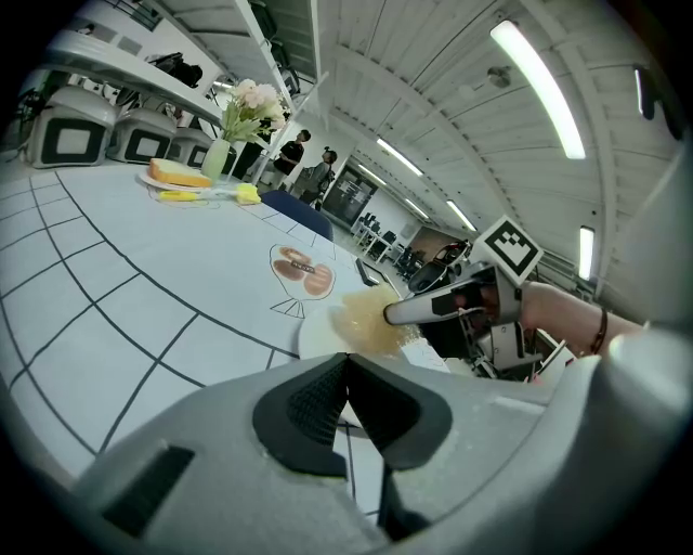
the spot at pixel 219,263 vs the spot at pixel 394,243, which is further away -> the spot at pixel 394,243
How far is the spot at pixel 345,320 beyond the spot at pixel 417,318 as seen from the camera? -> ~0.04m
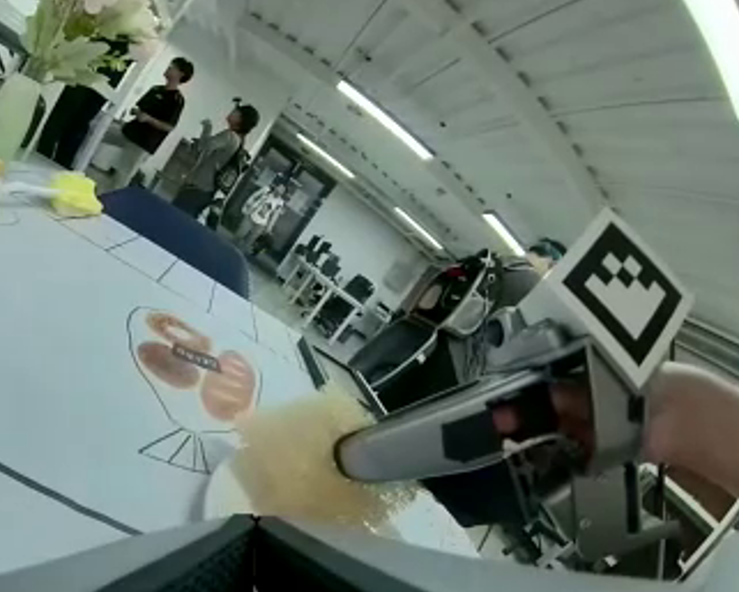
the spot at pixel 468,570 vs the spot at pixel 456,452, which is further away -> the spot at pixel 456,452
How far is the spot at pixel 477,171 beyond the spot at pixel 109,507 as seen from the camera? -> ~4.15m
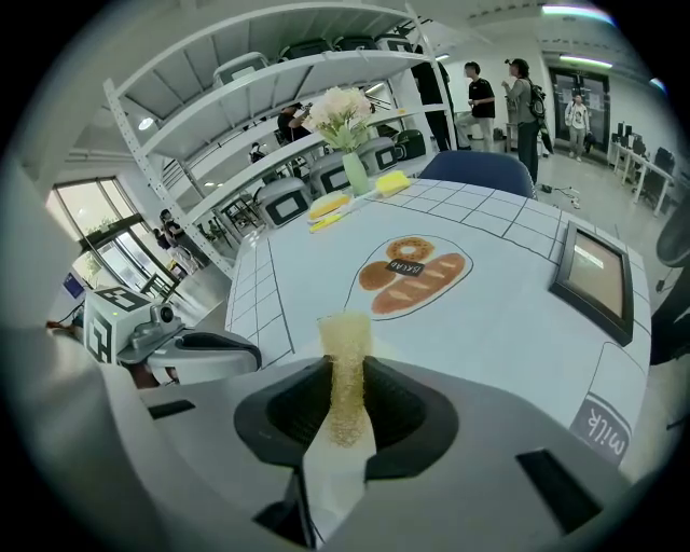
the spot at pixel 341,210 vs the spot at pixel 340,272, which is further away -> the spot at pixel 341,210
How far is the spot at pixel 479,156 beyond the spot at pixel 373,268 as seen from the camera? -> ~0.06m
